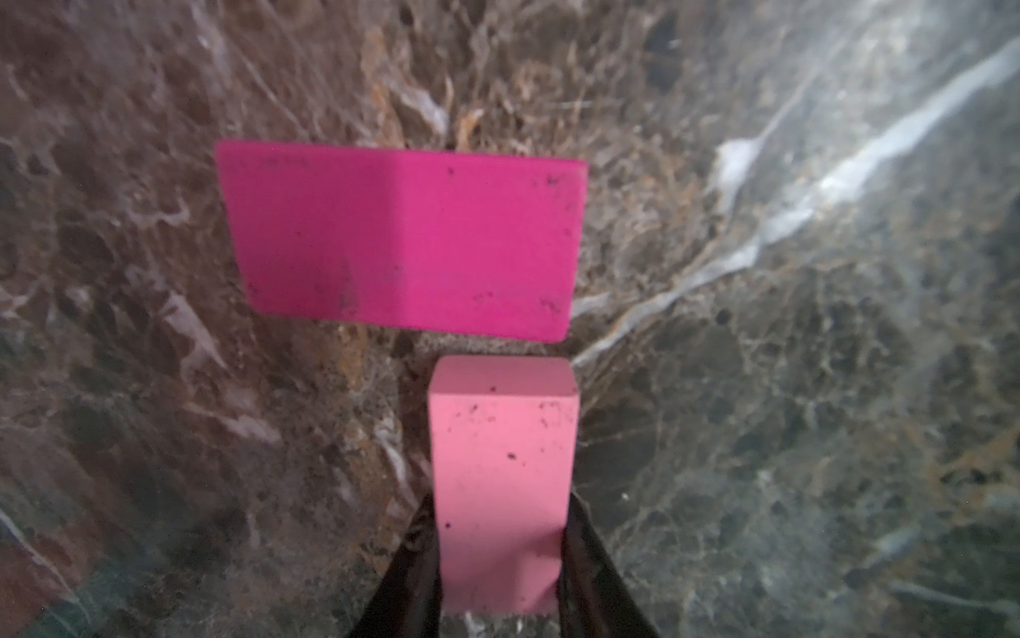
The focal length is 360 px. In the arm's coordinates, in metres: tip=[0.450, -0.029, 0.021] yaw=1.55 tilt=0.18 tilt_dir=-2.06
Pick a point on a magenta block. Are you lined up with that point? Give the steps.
Magenta block: pixel (404, 242)
Going straight down, the gripper lands at: (501, 511)
Offset right in the picture ≈ -0.014 m
Offset up in the picture ≈ 0.070 m
Picture right, in the arm's axes = (cos(yaw), sin(yaw)) = (cos(1.55), sin(1.55)) = (0.021, 1.000)
Picture up, in the arm's axes = (-sin(yaw), cos(yaw)) = (-1.000, 0.021)
Move = offset right * picture right + offset up * picture up = -0.014 * (0.021, 1.000) + 0.070 * (-1.000, 0.021) = (-0.070, -0.013) m
Target = tip + move = (0.450, -0.029) + (-0.070, -0.013) = (0.380, -0.042) m
Length of the move = sqrt((-0.070)^2 + (-0.013)^2) = 0.071 m
Lined up (within 0.02 m)? 0.071 >= 0.02, so no
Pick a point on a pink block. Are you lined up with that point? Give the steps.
Pink block: pixel (500, 469)
Going straight down, the gripper lands at: (501, 511)
Offset right in the picture ≈ 0.001 m
Offset up in the picture ≈ 0.026 m
Picture right, in the arm's axes = (cos(yaw), sin(yaw)) = (cos(1.55), sin(1.55)) = (0.021, 1.000)
Picture up, in the arm's axes = (-sin(yaw), cos(yaw)) = (-1.000, 0.021)
Move = offset right * picture right + offset up * picture up = 0.001 * (0.021, 1.000) + 0.026 * (-1.000, 0.021) = (-0.026, 0.002) m
Target = tip + move = (0.450, -0.029) + (-0.026, 0.002) = (0.424, -0.027) m
Length of the move = sqrt((-0.026)^2 + 0.002^2) = 0.026 m
Lined up (within 0.02 m)? 0.026 >= 0.02, so no
